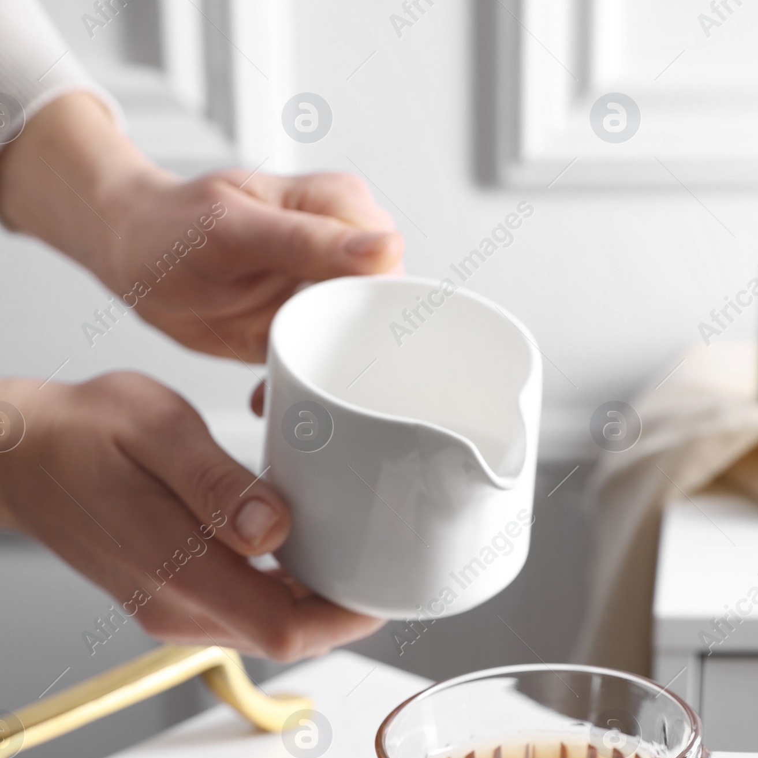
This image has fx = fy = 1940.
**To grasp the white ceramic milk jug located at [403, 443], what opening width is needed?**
roughly 3.0 in

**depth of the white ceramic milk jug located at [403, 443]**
roughly 19.6 in

